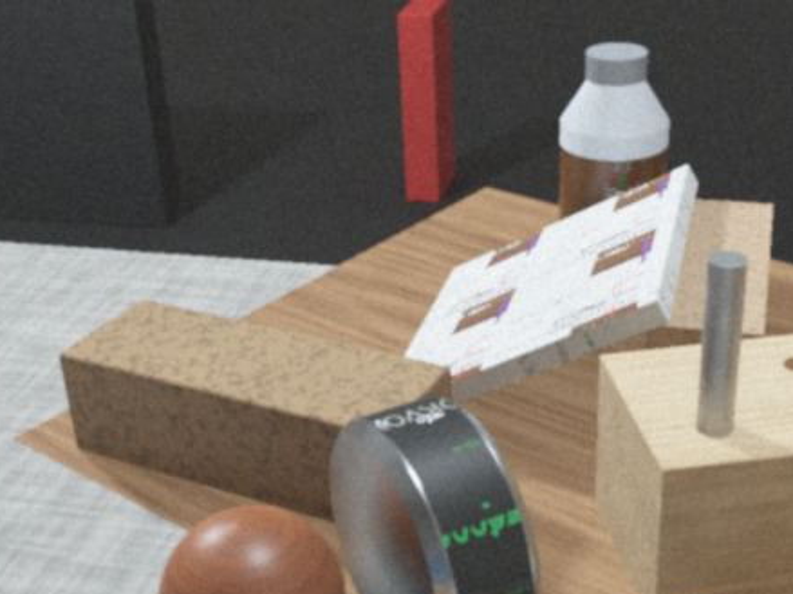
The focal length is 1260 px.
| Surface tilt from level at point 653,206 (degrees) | 29° |
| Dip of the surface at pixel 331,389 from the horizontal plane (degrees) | 0° |
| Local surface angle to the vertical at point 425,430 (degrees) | 85° |
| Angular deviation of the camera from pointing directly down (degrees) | 63° |
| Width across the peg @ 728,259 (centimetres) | 1.2 cm |
